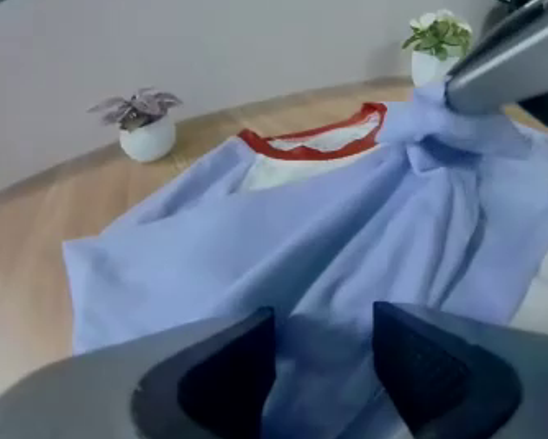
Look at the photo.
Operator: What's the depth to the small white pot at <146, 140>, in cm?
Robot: Maybe 24.4 cm.
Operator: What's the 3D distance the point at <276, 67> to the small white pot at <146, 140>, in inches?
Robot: Roughly 9.4 in.
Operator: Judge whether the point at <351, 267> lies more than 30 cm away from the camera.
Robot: No
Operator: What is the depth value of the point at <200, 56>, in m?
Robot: Estimated at 0.307 m.
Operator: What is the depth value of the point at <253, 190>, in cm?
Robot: About 18.9 cm from the camera.
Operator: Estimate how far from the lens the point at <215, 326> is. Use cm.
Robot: 7.9 cm.
